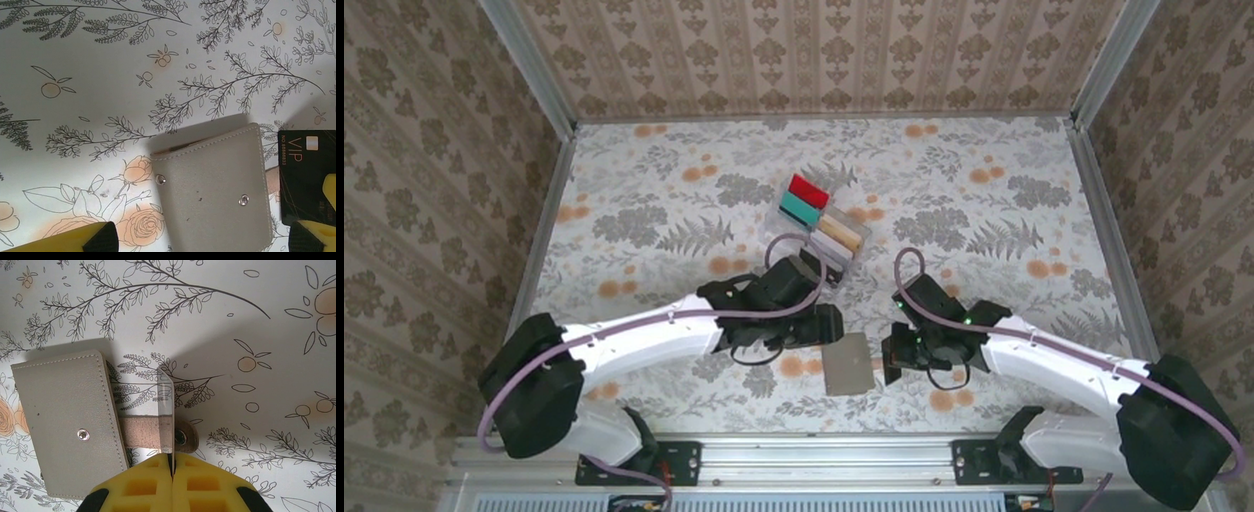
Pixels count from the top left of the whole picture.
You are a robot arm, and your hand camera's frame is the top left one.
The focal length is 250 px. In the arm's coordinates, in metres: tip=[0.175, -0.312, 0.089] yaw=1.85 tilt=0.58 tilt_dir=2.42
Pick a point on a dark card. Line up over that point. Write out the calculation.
Dark card: at (315, 173)
Where the gripper would land: (144, 179)
Offset right in the image ~ 0.127 m
Offset up in the image ~ -0.008 m (measured in the arm's xy plane; from this camera angle, the point appears above the landing spot)
Image right, in the arm's axes = (cos(yaw), sin(yaw)) = (cos(1.85), sin(1.85)) = (-0.276, 0.961)
Image up, in the arm's axes = (-sin(yaw), cos(yaw)) = (-0.961, -0.276)
Move = offset right * image right + offset up * image up = 0.127 * (-0.276, 0.961) + (-0.008) * (-0.961, -0.276) = (-0.027, 0.124) m
Goal = tip + move = (0.175, -0.312) + (-0.027, 0.124) = (0.148, -0.188) m
Length of the move = sqrt((-0.027)**2 + 0.124**2) = 0.127 m
Lined up before the move (within 0.02 m)? 0.127 >= 0.02, so no
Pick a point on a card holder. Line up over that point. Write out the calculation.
Card holder: at (212, 204)
Where the gripper would land: (144, 179)
Offset right in the image ~ 0.042 m
Offset up in the image ~ -0.020 m
Image right, in the arm's axes = (cos(yaw), sin(yaw)) = (cos(1.85), sin(1.85)) = (-0.276, 0.961)
Image up, in the arm's axes = (-sin(yaw), cos(yaw)) = (-0.961, -0.276)
Move = offset right * image right + offset up * image up = 0.042 * (-0.276, 0.961) + (-0.020) * (-0.961, -0.276) = (0.008, 0.046) m
Goal = tip + move = (0.175, -0.312) + (0.008, 0.046) = (0.183, -0.266) m
Length of the move = sqrt(0.008**2 + 0.046**2) = 0.047 m
Lined up before the move (within 0.02 m)? 0.047 >= 0.02, so no
